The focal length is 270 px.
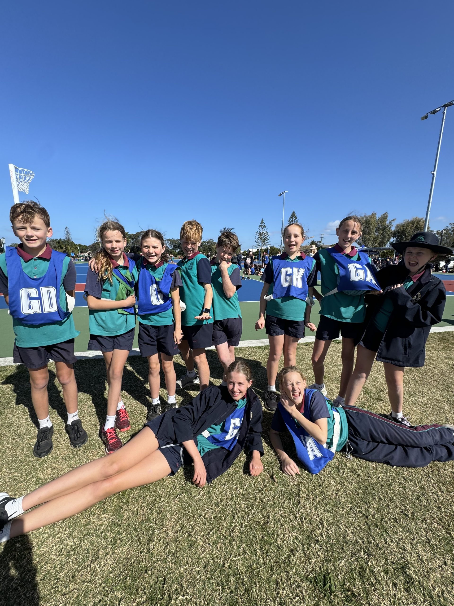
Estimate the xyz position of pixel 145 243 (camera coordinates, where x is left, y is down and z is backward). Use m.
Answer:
(0.79, -0.58, -2.63)

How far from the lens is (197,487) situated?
2064 mm

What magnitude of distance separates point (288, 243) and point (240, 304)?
687 cm

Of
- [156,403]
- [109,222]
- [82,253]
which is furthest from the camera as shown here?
[82,253]

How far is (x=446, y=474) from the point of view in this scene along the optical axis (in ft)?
7.18

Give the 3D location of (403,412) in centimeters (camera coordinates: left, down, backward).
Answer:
(-199, 122, -304)

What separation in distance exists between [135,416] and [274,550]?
186cm

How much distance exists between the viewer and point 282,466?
223cm

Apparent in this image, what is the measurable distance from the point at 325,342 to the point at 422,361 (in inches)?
34.5

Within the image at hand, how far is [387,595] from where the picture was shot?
1420mm

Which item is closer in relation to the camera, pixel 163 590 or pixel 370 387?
pixel 163 590

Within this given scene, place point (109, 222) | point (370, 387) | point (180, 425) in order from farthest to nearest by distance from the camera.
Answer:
point (370, 387) → point (109, 222) → point (180, 425)

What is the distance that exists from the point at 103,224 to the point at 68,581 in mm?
2445

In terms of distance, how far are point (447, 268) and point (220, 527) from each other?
35.3 metres

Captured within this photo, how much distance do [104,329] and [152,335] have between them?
46cm

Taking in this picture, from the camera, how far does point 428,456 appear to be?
226 centimetres

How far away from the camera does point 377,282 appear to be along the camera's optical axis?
8.87 ft

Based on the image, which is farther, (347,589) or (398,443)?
(398,443)

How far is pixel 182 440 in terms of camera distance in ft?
6.61

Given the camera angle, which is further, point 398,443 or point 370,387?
point 370,387

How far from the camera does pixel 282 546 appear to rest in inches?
65.1

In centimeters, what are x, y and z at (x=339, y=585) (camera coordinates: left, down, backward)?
(-60, 152, -146)

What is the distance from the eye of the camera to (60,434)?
264cm
